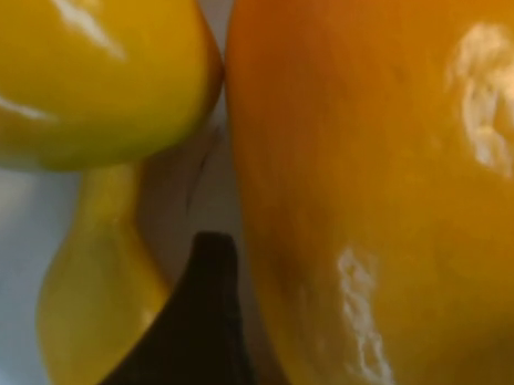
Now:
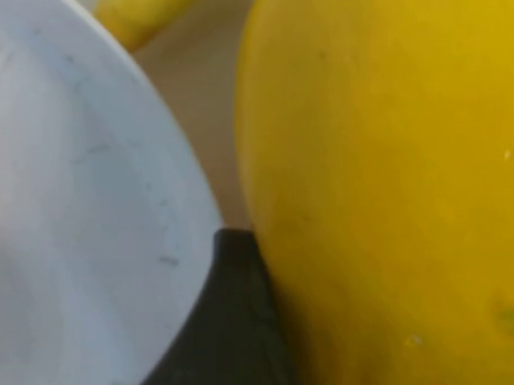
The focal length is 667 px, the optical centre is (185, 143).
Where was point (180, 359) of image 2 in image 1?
on the gripper
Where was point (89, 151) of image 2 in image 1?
out of view
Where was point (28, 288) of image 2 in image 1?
out of view
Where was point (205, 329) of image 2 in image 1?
on the gripper
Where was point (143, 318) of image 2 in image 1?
out of view
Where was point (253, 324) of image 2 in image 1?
on the gripper
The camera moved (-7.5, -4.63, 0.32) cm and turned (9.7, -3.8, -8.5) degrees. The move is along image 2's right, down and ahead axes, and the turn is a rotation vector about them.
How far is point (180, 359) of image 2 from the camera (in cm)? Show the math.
Match in image 1: it moves with the camera, so can't triangulate
Depth ≈ 7.0 cm
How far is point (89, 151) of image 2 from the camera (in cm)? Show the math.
Match in image 1: out of view, so can't triangulate
Depth ≈ 13.8 cm
